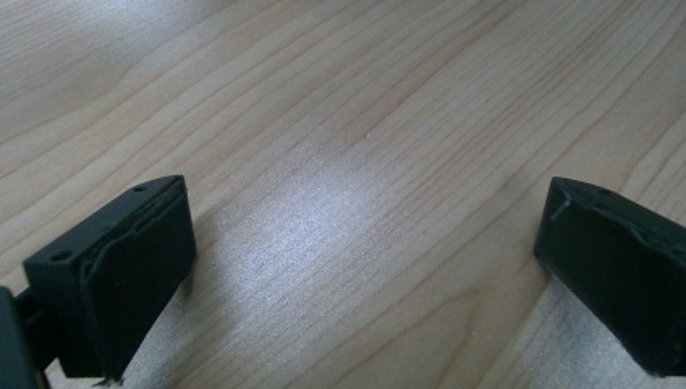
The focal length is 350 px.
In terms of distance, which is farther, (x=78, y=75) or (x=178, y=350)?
(x=78, y=75)

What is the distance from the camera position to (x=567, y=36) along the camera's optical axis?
0.424ft

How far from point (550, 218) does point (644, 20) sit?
0.372ft

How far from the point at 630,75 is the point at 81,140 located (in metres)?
0.185

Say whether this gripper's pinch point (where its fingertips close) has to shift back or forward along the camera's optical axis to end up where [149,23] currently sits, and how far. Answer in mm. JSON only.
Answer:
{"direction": "forward", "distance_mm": 21}

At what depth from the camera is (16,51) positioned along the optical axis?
12.2 centimetres

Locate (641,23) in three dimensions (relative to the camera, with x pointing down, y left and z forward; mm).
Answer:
(-65, -113, 132)

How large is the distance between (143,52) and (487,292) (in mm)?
136

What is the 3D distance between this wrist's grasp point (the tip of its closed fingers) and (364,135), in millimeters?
15

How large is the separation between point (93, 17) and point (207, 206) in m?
0.092

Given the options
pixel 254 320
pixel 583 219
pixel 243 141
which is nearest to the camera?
pixel 583 219

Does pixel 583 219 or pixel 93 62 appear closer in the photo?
pixel 583 219

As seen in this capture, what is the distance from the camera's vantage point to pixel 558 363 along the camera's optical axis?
87 mm

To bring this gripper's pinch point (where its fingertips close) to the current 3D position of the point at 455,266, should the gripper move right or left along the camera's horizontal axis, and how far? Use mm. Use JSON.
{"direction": "right", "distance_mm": 26}

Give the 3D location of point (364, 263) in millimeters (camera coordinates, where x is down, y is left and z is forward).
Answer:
(19, -6, 96)

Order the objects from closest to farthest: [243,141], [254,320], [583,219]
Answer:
1. [583,219]
2. [254,320]
3. [243,141]

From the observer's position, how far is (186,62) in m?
0.122

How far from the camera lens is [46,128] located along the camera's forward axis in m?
0.110

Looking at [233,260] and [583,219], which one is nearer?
[583,219]

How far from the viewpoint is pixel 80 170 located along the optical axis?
10.5cm

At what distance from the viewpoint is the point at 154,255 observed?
0.227 ft

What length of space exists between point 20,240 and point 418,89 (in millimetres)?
126

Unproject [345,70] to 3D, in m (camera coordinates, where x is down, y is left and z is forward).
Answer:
(-0.043, -0.001, 0.121)

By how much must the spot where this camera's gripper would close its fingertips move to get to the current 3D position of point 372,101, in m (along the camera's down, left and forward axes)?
(-0.026, -0.005, 0.009)

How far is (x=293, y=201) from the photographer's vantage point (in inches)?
4.03

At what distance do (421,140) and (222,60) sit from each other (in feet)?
0.242

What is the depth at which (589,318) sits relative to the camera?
0.091 meters
